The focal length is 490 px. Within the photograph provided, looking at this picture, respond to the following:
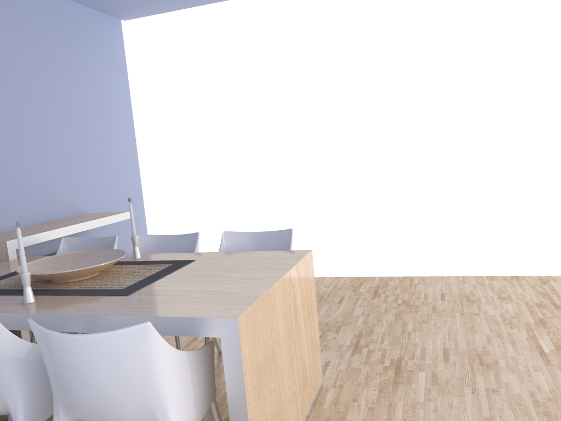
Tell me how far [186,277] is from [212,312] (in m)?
0.55

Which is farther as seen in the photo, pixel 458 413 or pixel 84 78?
pixel 84 78

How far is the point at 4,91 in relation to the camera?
140 inches

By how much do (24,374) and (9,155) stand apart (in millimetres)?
2409

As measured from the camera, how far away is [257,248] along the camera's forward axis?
289cm

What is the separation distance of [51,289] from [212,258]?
761mm

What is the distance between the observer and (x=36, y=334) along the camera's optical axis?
58.4 inches

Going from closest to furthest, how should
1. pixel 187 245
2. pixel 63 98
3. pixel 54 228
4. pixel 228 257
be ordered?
pixel 228 257
pixel 187 245
pixel 54 228
pixel 63 98

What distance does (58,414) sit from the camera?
61.9 inches

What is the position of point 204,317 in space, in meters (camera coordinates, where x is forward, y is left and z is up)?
(1.60, 0.25, -0.35)

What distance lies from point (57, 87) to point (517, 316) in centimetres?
394

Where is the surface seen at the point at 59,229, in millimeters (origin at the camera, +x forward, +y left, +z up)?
(3379, 1534, -131)

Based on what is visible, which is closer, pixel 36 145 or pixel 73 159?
pixel 36 145

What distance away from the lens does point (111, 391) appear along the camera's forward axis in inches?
56.2

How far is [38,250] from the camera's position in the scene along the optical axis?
3.78m

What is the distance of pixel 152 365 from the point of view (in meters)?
1.41

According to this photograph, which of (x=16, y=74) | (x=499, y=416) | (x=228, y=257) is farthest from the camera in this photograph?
(x=16, y=74)

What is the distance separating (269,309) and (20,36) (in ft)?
10.4

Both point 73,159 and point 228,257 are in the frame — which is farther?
point 73,159

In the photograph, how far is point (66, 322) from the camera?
177 cm

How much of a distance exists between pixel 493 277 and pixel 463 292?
50 cm

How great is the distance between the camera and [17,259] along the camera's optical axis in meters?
3.00

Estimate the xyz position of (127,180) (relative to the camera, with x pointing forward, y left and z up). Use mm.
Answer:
(4914, 1543, 308)
